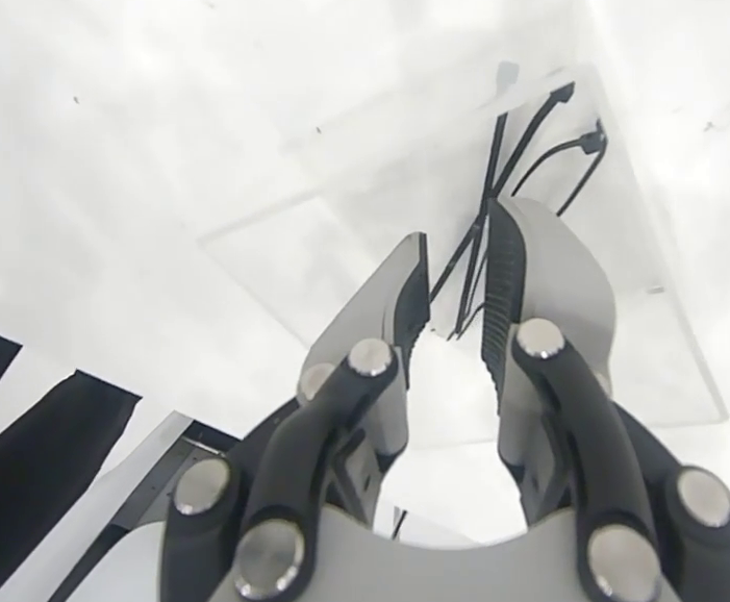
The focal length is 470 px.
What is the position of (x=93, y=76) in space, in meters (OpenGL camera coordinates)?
(-0.075, 0.065, -0.139)

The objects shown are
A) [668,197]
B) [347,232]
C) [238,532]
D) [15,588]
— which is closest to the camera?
[238,532]

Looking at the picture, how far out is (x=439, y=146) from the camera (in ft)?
0.381

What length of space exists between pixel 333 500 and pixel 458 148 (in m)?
0.084

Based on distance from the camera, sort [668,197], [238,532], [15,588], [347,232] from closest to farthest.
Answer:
[238,532]
[668,197]
[347,232]
[15,588]

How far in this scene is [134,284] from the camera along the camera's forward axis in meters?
0.211

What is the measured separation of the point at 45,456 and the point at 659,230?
2.736ft

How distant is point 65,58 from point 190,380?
161mm

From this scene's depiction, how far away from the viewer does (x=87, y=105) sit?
0.485ft

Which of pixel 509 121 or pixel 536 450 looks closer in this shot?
pixel 536 450

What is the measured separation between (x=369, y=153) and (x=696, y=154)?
0.083 meters

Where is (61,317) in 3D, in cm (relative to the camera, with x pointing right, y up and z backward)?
(-13.8, -0.4, -25.3)

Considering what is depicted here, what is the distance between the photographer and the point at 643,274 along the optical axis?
12.2 centimetres

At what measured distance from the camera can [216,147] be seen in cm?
14.3

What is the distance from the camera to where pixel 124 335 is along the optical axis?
0.246 m

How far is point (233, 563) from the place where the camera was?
2.59 inches

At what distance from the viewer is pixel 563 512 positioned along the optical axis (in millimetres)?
65

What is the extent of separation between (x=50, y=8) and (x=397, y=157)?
9.7 centimetres

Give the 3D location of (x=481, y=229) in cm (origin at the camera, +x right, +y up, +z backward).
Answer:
(3.5, 2.1, -13.0)

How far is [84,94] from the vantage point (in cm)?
14.5

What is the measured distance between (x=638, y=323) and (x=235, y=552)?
0.406 ft

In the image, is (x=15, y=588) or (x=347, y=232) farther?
(x=15, y=588)

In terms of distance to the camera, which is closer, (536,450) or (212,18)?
(536,450)
